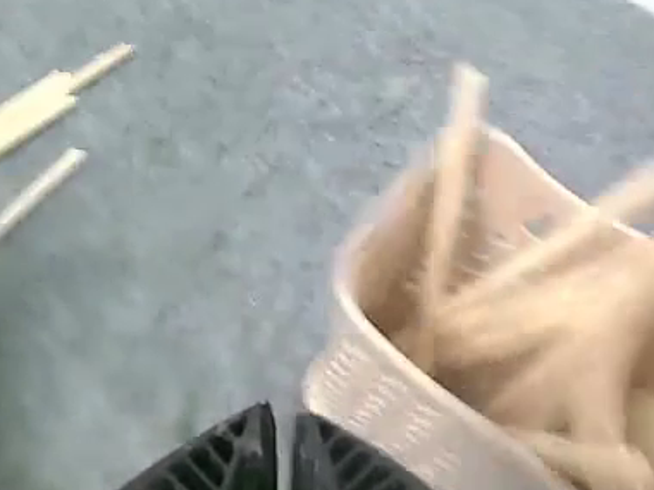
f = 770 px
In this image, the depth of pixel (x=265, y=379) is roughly 357 millimetres.
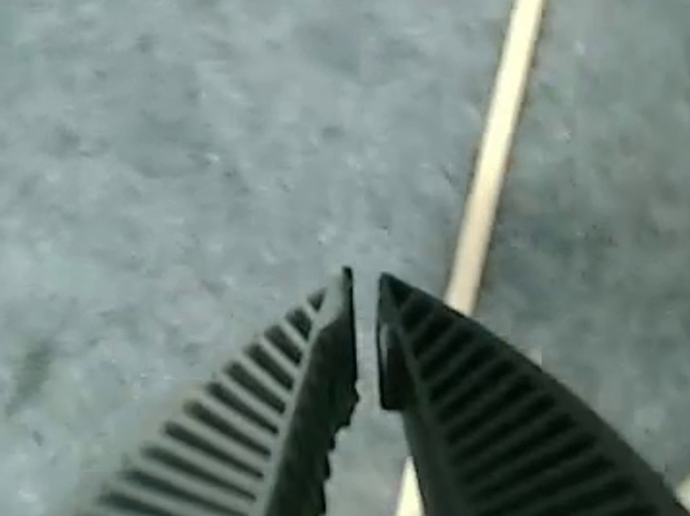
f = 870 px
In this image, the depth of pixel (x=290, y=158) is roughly 189 millimetres.
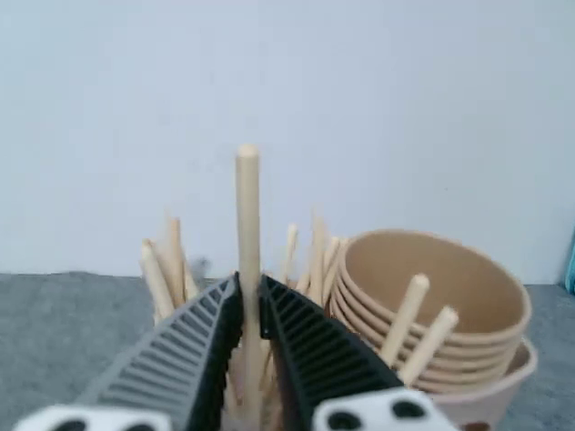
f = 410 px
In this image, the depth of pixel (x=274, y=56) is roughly 366 millimetres.
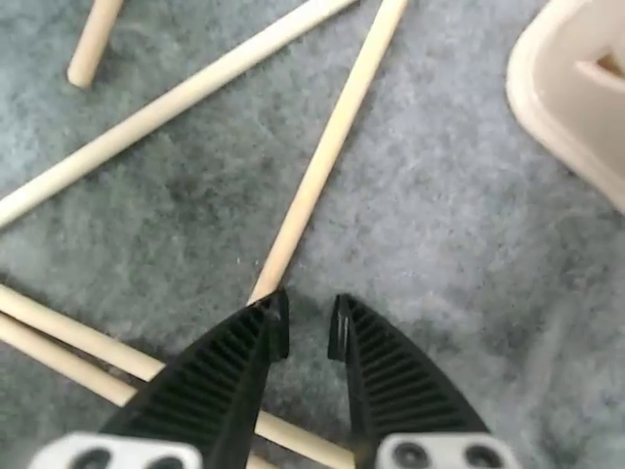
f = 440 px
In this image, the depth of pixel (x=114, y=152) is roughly 119 millimetres.
